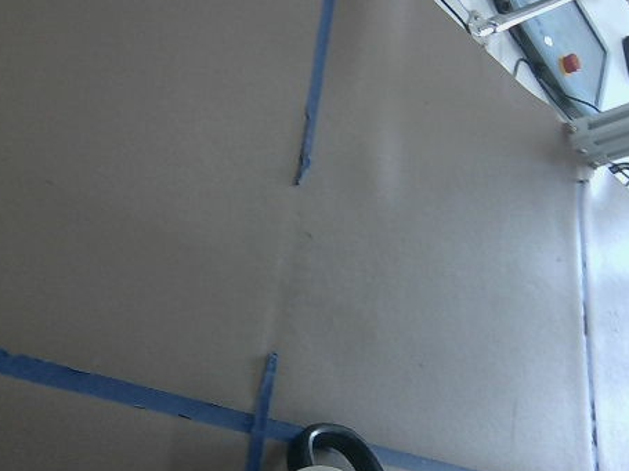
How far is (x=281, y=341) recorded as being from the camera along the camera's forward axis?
1.189 ft

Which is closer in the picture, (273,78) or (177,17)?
(177,17)

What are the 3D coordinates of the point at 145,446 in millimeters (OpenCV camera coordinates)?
(-76, 96, 292)

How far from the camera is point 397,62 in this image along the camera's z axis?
50.7 cm

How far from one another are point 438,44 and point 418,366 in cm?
28.5

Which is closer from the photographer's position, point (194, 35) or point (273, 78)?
point (194, 35)

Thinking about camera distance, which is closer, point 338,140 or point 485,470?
point 338,140

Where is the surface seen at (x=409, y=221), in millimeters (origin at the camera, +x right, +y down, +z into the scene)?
(70, -10, 473)

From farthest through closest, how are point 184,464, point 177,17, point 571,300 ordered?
point 571,300, point 177,17, point 184,464

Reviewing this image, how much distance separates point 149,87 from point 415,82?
0.827 ft

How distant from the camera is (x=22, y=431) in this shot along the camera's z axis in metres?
0.257

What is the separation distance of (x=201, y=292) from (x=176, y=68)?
0.124 meters

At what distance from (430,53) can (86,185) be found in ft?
1.138

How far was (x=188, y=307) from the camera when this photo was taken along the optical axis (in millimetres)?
324

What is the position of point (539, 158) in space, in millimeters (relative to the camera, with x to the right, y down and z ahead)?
(228, -79, 650)

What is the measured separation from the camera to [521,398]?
527 millimetres

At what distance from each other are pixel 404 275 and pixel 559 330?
0.741 feet

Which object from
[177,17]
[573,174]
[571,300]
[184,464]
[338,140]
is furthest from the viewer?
[573,174]

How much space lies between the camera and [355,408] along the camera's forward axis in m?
0.392

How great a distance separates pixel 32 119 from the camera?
0.947 ft

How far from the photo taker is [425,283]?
47.0 centimetres

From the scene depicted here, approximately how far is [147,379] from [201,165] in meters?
0.118

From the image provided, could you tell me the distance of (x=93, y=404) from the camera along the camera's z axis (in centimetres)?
27.9
